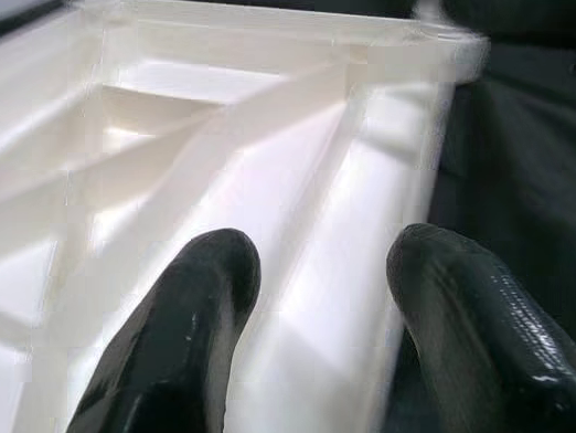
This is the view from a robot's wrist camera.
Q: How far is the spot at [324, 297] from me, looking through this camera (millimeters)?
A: 188 mm.
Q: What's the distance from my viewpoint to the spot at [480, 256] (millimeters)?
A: 74 mm.
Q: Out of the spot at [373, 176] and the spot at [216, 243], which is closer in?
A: The spot at [216, 243].
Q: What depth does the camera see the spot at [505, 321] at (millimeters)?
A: 62 mm.
